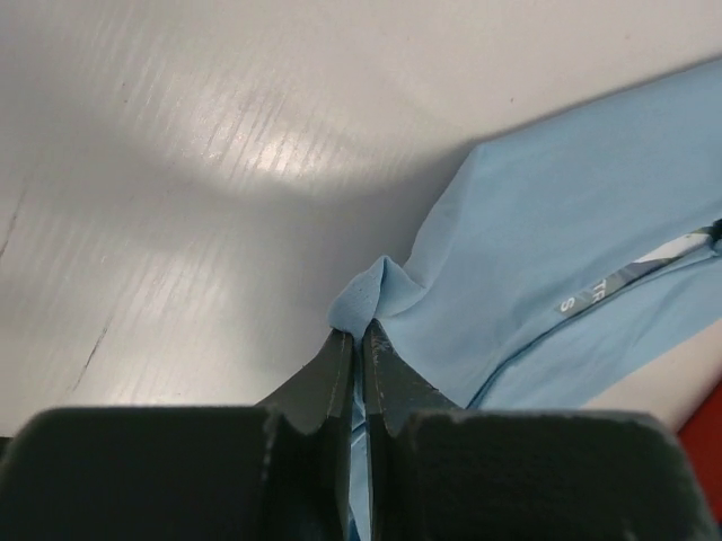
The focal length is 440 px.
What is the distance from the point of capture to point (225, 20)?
152 millimetres

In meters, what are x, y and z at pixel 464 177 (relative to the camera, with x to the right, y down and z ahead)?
(0.050, -0.049, 0.219)

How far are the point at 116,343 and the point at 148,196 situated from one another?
0.209ft

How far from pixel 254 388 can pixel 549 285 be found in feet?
0.63

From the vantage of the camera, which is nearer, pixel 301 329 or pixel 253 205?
pixel 253 205

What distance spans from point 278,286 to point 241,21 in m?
0.11

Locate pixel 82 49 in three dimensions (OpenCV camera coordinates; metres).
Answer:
(-0.089, -0.073, 0.139)

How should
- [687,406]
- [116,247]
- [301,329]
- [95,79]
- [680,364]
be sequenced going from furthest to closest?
[687,406]
[680,364]
[301,329]
[116,247]
[95,79]

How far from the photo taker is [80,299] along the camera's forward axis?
16.9 cm

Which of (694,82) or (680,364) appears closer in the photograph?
(694,82)

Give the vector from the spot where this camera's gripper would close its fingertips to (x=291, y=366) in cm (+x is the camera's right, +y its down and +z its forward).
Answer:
(-3.5, 2.8, 7.4)

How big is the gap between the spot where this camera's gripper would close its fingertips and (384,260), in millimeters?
25

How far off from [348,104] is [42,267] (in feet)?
0.43

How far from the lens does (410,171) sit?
0.21 m

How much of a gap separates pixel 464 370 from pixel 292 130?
0.575 ft

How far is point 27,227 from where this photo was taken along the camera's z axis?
152 mm

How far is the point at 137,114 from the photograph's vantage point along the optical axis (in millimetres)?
152

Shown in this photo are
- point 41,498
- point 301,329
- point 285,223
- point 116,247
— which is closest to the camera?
point 41,498

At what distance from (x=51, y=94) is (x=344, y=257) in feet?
0.41

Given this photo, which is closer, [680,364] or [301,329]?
[301,329]

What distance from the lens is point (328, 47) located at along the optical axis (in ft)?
0.56

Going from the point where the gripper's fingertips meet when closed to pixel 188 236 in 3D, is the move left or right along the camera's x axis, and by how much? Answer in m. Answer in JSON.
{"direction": "left", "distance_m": 0.068}

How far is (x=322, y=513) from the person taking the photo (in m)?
0.06

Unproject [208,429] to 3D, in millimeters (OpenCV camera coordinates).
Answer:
(-12, 11, 33)

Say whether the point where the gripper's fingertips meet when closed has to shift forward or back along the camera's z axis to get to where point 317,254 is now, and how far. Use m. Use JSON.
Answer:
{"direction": "forward", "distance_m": 0.055}

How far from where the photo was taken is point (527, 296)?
10.92 inches

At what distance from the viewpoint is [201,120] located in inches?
6.37
